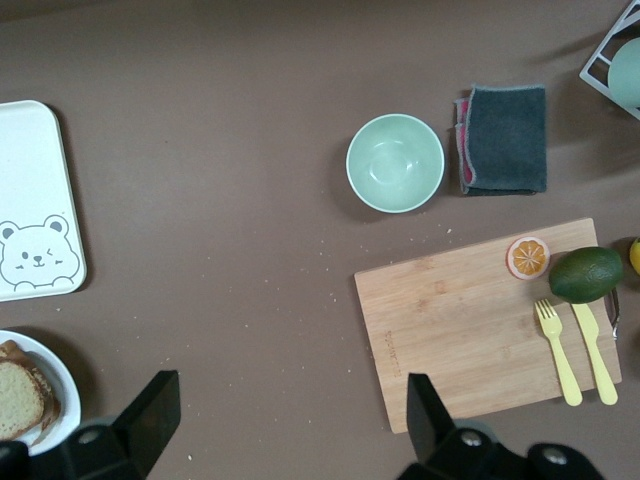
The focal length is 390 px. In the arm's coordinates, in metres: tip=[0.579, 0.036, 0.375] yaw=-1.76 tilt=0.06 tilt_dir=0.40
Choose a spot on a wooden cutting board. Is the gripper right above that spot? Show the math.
Wooden cutting board: pixel (450, 317)
Where the gripper would land: (321, 266)
Error right in the image ≈ 0.176 m
Error up in the image ≈ -0.070 m
Image right, in the arm's axes = (cos(yaw), sin(yaw)) = (cos(-1.76), sin(-1.76)) = (-0.188, -0.982)
Image up, in the arm's axes = (-sin(yaw), cos(yaw)) = (0.982, -0.188)
Move = error right · image right + error up · image up = 0.176 · (-0.188, -0.982) + (-0.070) · (0.982, -0.188) = (-0.102, -0.160) m
Goal = tip + move = (0.579, 0.036) + (-0.102, -0.160) = (0.477, -0.124) m
Distance to move = √((-0.102)² + (-0.160)²) = 0.190 m
Lined up (within 0.02 m)? 0.190 ≥ 0.02, so no
